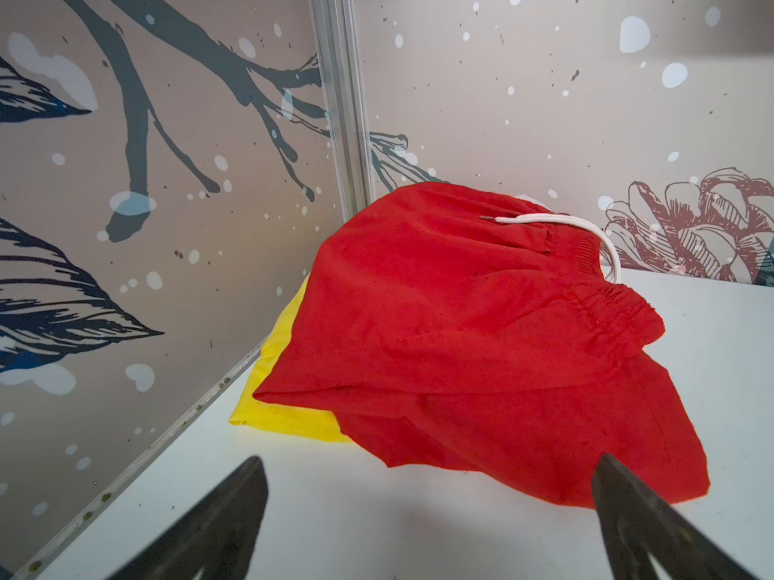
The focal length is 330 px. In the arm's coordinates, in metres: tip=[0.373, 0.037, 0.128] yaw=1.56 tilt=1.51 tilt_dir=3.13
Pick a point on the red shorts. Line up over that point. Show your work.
Red shorts: at (468, 341)
Going straight down, the gripper lands: below the image
Offset right in the image ≈ 0.029 m
Offset up in the image ≈ 0.105 m
Image right, in the arm's axes = (cos(yaw), sin(yaw)) = (cos(1.56), sin(1.56)) = (0.011, 1.000)
Image up, in the arm's axes = (-sin(yaw), cos(yaw)) = (-1.000, 0.011)
Move = offset right × image right + offset up × image up = 0.029 × (0.011, 1.000) + 0.105 × (-1.000, 0.011) = (-0.105, 0.030) m
New position = tip + move = (0.373, 0.037) + (-0.105, 0.030) = (0.268, 0.067) m
Length of the move = √((-0.105)² + 0.030²) = 0.109 m
Lined up to begin with (within 0.02 m)? 0.109 ≥ 0.02, so no
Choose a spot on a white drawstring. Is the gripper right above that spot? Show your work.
White drawstring: at (530, 218)
Going straight down, the gripper lands: below the image
Offset right in the image ≈ 0.104 m
Offset up in the image ≈ 0.243 m
Image right, in the arm's axes = (cos(yaw), sin(yaw)) = (cos(1.56), sin(1.56)) = (0.011, 1.000)
Image up, in the arm's axes = (-sin(yaw), cos(yaw)) = (-1.000, 0.011)
Move = offset right × image right + offset up × image up = 0.104 × (0.011, 1.000) + 0.243 × (-1.000, 0.011) = (-0.242, 0.107) m
New position = tip + move = (0.373, 0.037) + (-0.242, 0.107) = (0.131, 0.144) m
Length of the move = √((-0.242)² + 0.107²) = 0.265 m
Lined up (within 0.02 m)? 0.265 ≥ 0.02, so no
